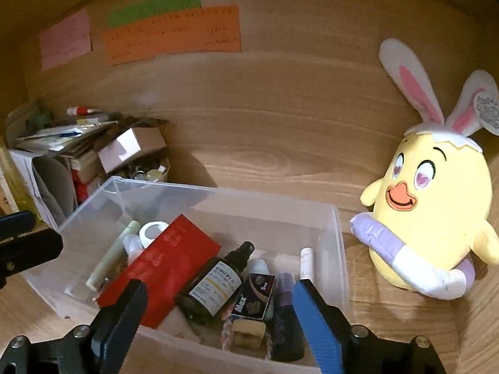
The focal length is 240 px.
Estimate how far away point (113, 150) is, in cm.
29.1
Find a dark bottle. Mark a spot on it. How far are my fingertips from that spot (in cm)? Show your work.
Where the fingertips would meet: at (220, 288), depth ≈ 12.9 cm
Dark bottle: at (215, 284), depth ≈ 19.1 cm
Forward = object depth − fingertip depth = 19.1 − 12.9 = 6.2 cm
Right of the fingertips ≈ -0.4 cm
Down from the fingertips ≈ 1.4 cm
Total distance = √(forward² + right² + down²) = √(6.2² + (-0.4)² + 1.4²) = 6.4 cm
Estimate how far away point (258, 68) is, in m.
0.243
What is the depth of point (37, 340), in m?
0.180
